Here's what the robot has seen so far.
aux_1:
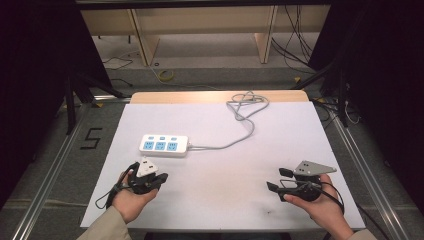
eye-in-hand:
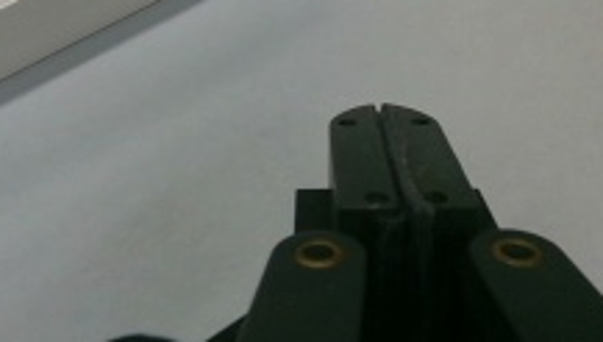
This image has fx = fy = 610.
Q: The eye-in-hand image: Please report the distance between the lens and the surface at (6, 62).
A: 18.8 cm
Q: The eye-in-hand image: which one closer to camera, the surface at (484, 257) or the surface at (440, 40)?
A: The surface at (484, 257)
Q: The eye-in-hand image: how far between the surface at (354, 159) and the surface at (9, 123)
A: 13.9 cm
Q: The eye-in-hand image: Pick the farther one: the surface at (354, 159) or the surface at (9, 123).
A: The surface at (9, 123)
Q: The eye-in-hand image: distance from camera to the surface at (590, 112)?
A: 17.9 cm
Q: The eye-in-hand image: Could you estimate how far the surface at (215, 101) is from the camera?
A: 19.0 cm
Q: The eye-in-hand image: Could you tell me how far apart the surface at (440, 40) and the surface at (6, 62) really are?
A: 13.7 cm
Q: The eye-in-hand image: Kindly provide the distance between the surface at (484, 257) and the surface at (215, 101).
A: 13.1 cm
